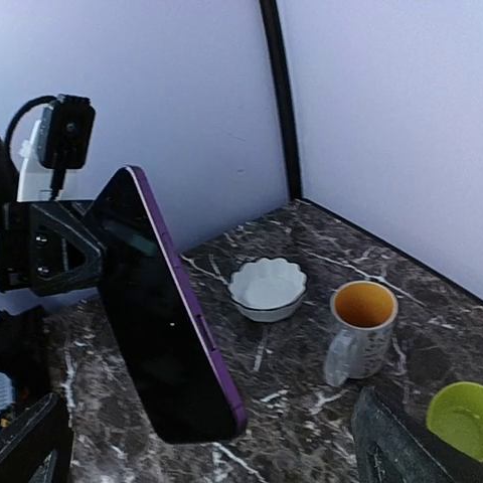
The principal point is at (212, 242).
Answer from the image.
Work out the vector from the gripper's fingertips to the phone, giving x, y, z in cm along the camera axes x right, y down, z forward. -1.3, 1.9, 6.3
